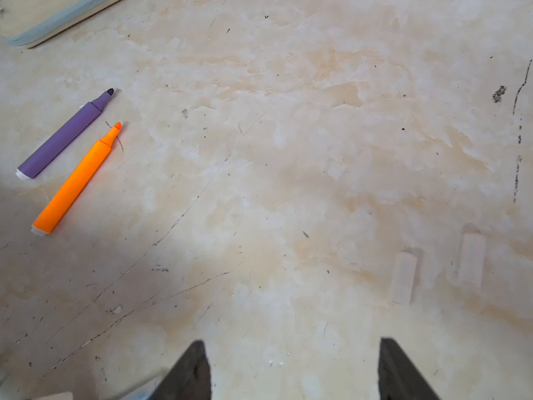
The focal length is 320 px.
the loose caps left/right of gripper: Right.
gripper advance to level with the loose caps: 5.2 inches.
